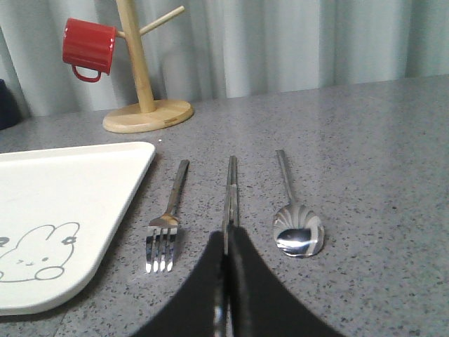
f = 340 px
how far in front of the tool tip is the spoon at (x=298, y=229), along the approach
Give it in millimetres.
Roughly 122 mm
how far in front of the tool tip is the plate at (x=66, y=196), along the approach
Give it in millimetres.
Roughly 220 mm
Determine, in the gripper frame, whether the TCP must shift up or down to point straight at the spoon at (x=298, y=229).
Down
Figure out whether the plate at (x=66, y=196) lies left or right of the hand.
Left
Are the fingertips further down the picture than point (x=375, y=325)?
No
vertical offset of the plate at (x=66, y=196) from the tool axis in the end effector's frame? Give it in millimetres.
Down by 88 mm
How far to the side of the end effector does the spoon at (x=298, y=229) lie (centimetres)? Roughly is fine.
Right by 5 cm
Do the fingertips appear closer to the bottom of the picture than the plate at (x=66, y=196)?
Yes
